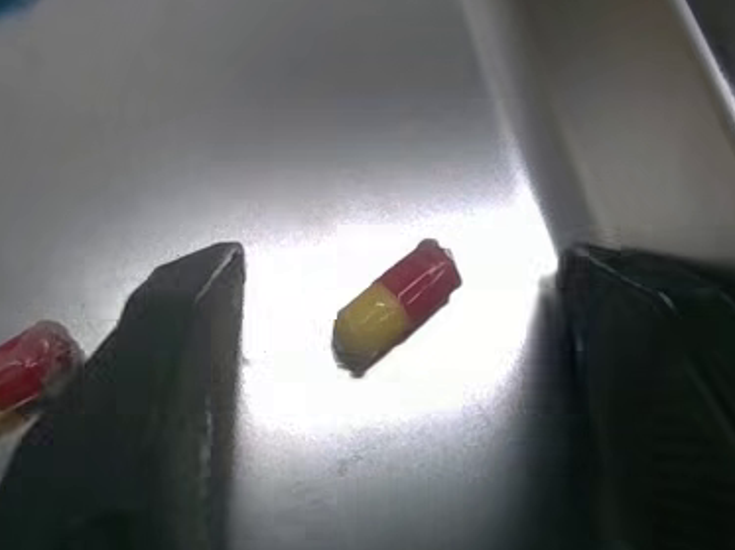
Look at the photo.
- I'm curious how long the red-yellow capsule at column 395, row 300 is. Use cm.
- 2.0 centimeters end to end.
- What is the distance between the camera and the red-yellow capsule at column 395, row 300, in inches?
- About 3.9 inches.
